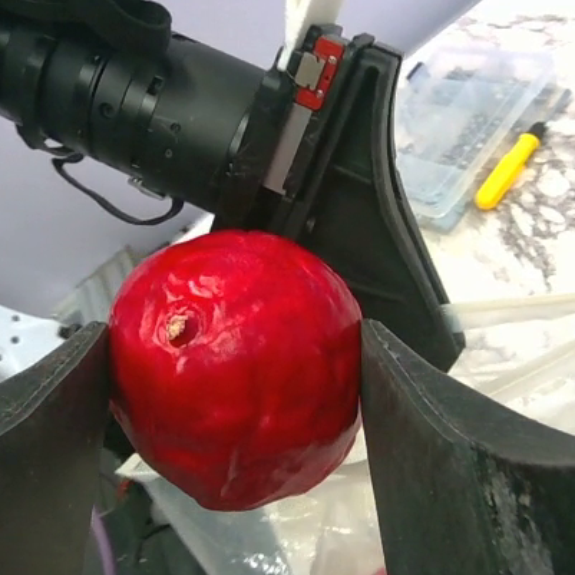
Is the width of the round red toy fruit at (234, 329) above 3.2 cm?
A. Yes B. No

A.

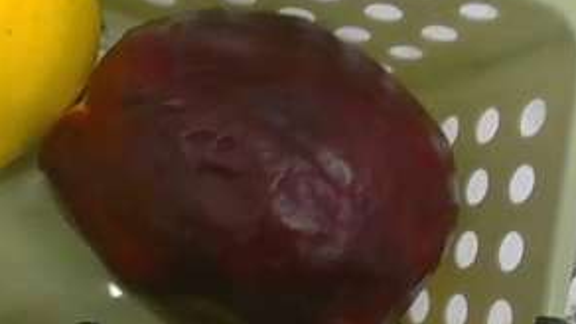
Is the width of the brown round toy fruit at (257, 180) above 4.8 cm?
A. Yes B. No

A.

